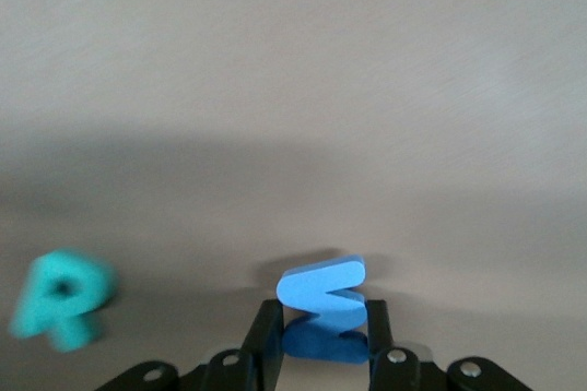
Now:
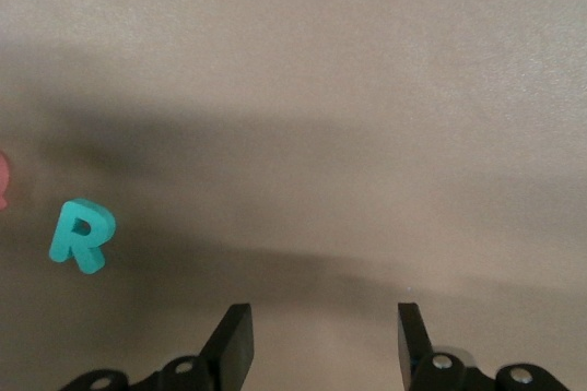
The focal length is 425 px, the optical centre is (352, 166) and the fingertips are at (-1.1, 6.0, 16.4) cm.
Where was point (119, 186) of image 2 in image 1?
[98, 232]
